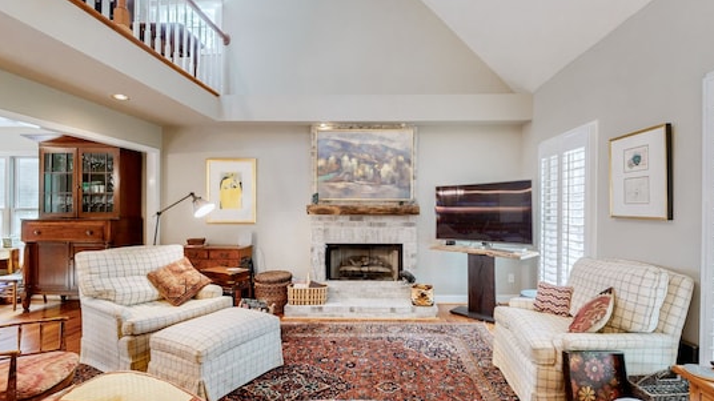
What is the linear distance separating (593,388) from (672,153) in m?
1.56

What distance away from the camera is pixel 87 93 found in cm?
368

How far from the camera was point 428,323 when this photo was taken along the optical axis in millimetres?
3839

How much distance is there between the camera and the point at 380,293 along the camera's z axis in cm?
451

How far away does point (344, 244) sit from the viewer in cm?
473

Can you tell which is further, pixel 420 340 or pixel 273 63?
pixel 273 63

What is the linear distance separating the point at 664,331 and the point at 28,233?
6.30m

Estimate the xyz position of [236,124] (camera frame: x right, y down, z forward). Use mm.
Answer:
(-1594, -1012, 4842)

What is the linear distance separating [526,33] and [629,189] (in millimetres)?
1825

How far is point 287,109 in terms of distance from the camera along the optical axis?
178 inches

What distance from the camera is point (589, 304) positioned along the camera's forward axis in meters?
2.17

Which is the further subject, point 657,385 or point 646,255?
point 646,255

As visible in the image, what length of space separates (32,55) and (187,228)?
273cm

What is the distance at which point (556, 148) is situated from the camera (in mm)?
3597

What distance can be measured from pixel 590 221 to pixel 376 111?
2.69 metres

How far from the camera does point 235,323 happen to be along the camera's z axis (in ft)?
8.44

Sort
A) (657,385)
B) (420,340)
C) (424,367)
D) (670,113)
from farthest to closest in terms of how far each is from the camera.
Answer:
1. (420,340)
2. (424,367)
3. (670,113)
4. (657,385)

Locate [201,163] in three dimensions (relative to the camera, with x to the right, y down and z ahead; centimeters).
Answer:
(-213, -51, 503)

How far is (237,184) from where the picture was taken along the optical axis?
496cm

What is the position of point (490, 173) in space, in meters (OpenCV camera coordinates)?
(1.82, -0.36, 4.61)

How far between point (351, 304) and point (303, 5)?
394 centimetres

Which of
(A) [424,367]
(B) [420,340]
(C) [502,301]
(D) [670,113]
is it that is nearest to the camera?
(D) [670,113]
